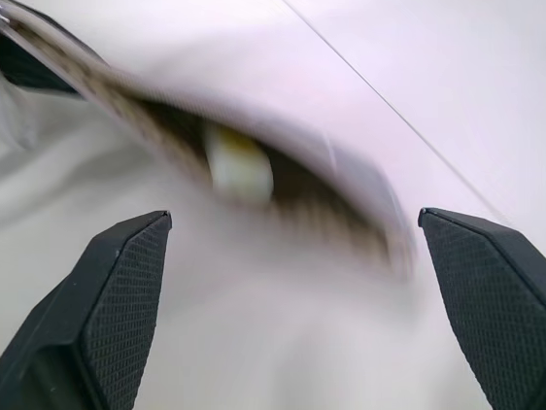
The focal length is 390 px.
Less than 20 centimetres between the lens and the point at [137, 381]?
yes
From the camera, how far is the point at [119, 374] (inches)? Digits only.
2.6
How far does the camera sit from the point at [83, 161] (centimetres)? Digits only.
19.3
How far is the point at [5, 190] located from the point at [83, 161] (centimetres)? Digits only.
3.7
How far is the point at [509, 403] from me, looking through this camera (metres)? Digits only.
0.068
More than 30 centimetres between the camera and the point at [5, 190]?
no
